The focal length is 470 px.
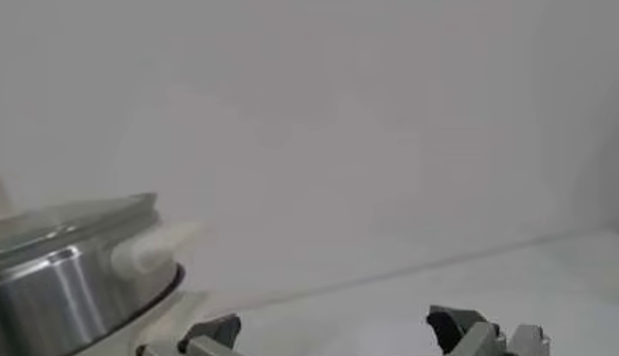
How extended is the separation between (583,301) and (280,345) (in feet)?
1.085

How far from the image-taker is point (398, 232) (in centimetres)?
66.2

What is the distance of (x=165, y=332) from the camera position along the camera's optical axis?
0.325 meters

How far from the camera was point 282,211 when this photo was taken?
0.674 m

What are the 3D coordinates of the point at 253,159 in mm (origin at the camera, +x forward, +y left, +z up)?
(663, 79, 25)

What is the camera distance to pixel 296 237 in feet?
2.231

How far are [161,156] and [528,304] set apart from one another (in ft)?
1.686

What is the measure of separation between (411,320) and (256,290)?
11.11 inches

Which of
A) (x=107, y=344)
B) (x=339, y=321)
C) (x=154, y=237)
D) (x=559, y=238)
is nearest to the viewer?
(x=107, y=344)

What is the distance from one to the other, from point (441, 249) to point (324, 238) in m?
0.169

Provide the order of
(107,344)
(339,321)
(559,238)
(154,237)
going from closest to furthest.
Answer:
1. (107,344)
2. (154,237)
3. (339,321)
4. (559,238)

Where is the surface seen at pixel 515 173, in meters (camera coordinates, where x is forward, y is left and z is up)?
(0.627, -0.279, 0.005)

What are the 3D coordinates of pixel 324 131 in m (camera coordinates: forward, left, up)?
(0.645, -0.020, 0.063)

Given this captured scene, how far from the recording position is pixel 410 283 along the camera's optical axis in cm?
63.0

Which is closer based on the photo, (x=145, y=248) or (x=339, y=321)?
(x=145, y=248)

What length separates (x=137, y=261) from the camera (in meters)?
0.312

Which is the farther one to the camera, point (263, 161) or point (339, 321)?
point (263, 161)

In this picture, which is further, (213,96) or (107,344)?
(213,96)

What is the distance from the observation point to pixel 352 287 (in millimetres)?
678

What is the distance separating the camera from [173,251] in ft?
1.118

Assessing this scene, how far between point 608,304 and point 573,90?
28.6 centimetres

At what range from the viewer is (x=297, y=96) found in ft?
2.098

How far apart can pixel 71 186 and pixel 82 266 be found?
455 millimetres
